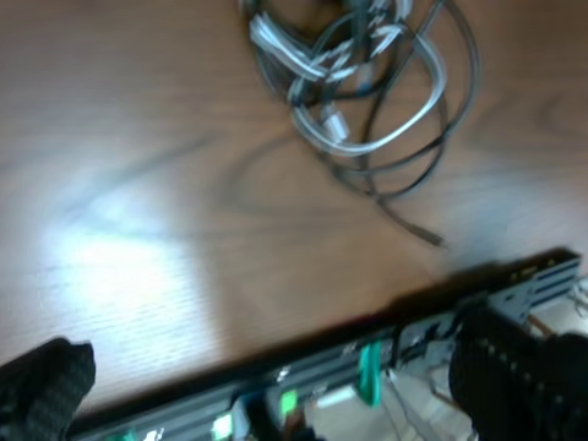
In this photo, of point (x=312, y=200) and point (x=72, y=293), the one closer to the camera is point (x=72, y=293).
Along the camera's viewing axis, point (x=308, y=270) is 344 millimetres out.
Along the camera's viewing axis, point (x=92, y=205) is 241 millimetres out.
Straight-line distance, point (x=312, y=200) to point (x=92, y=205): 160 millimetres.
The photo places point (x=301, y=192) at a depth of 310 millimetres.
